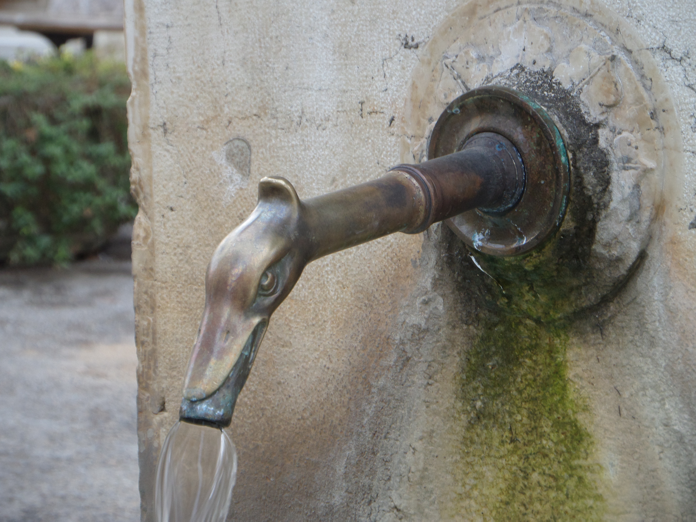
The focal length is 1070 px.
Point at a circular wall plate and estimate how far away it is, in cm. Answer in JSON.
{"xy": [534, 159], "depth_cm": 52.5}
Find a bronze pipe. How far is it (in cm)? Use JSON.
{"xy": [319, 235], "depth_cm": 44.5}
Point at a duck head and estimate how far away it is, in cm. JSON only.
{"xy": [242, 302], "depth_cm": 42.4}
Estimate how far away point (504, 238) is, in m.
0.544
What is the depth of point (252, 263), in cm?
42.4
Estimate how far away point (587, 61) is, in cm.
51.7
